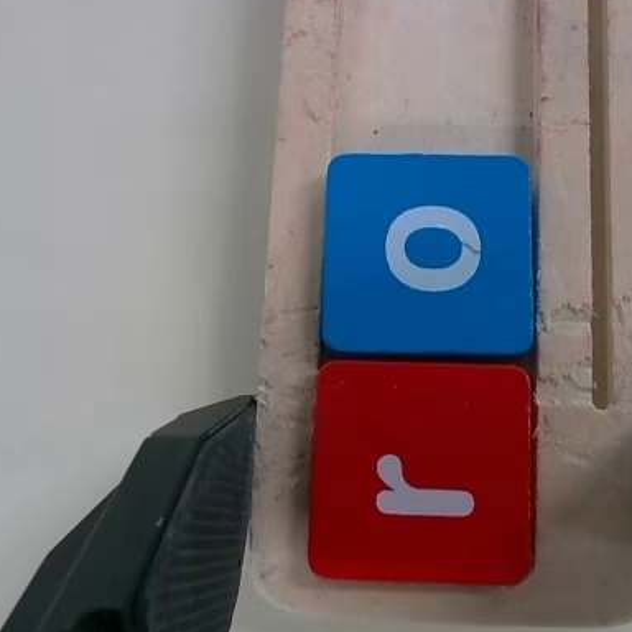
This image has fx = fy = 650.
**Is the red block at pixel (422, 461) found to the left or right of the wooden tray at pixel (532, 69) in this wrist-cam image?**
left

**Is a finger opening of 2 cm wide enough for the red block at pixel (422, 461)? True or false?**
false

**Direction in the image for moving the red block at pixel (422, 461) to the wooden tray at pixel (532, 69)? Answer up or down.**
up

